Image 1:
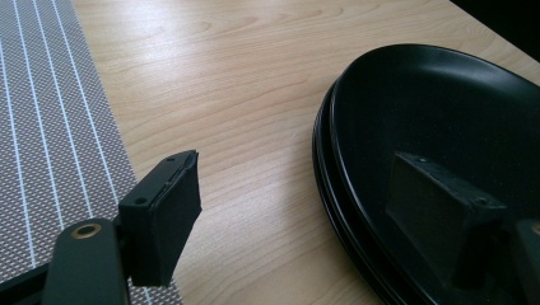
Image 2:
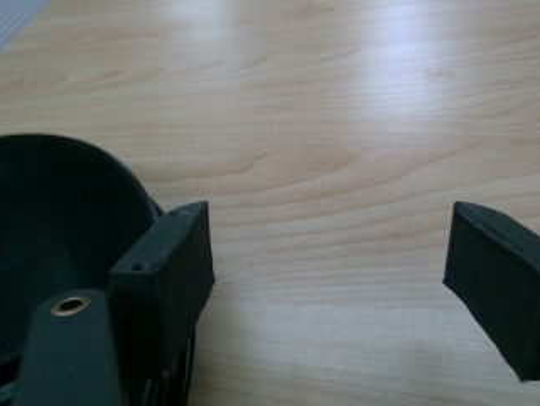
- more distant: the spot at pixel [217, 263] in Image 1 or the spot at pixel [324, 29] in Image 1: the spot at pixel [324, 29] in Image 1
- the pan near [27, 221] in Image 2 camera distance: 0.183 meters
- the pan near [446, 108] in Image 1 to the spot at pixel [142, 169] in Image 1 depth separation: 0.051 meters
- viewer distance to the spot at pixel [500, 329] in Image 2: 0.075 meters
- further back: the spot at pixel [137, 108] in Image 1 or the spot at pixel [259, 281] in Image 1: the spot at pixel [137, 108] in Image 1
